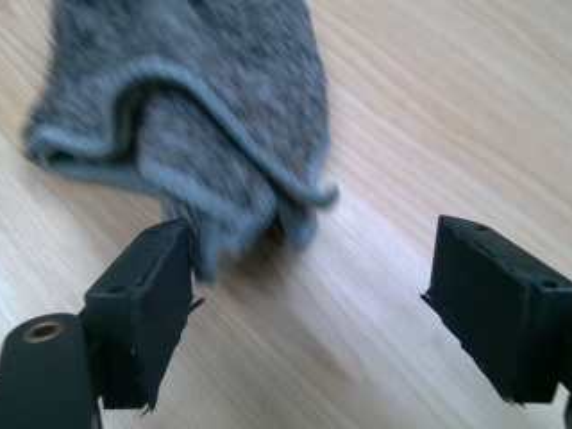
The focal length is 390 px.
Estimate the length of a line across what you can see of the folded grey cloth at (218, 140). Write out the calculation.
Physical size ≈ 12.3 cm
Opposite edges: (24, 140), (329, 140)
Size in pixels = 329 - 24 = 305 px
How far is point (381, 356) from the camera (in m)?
0.14
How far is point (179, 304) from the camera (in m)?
0.09
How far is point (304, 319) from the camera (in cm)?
13.9
